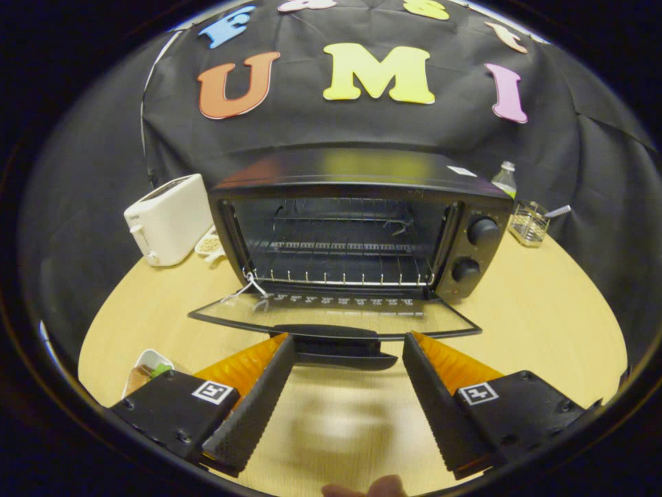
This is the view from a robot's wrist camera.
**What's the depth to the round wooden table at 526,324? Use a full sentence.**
From where the picture was taken, the round wooden table at 526,324 is about 0.220 m away.

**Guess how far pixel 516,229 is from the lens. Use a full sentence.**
Pixel 516,229 is at a depth of 0.412 m.

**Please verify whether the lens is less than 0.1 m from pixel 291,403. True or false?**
False

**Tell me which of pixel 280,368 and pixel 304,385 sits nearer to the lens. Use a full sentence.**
In the depth comparison of pixel 280,368 and pixel 304,385, the closer one is pixel 280,368.

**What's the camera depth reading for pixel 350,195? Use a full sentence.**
The estimated depth of pixel 350,195 from the camera is 0.197 m.

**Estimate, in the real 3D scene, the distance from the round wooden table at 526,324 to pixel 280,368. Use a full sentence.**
Between the round wooden table at 526,324 and pixel 280,368, the distance is 0.338 m.

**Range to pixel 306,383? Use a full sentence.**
Pixel 306,383 is at a depth of 0.206 m.

